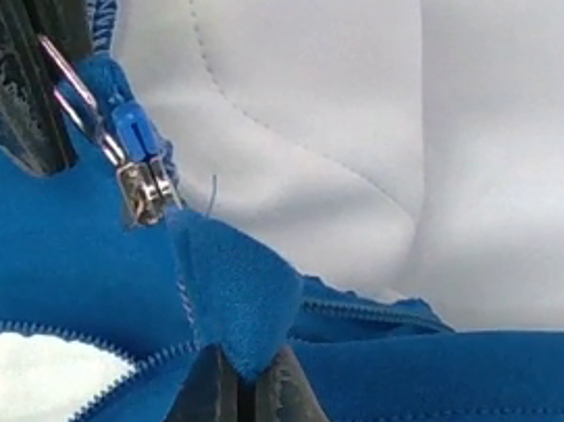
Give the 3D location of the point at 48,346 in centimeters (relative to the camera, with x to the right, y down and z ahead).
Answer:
(-7.7, 4.4, 29.1)

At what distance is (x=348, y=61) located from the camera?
24.4cm

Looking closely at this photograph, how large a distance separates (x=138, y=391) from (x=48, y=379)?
0.04 meters

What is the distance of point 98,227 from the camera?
0.29 metres

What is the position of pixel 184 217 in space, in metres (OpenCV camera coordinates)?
(-0.016, 0.001, 0.150)

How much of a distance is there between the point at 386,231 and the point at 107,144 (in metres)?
0.11

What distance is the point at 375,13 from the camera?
25.5cm

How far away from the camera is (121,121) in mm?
152

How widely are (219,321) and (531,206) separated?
198 mm

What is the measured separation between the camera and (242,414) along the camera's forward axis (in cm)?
11.2

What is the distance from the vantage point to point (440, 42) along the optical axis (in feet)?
1.07

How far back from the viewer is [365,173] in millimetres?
239

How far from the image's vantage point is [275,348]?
13.2 centimetres

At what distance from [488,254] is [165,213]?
0.17 meters

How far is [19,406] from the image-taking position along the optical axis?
28.8cm

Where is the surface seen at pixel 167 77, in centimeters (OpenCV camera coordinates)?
(-2.6, -3.0, 20.5)
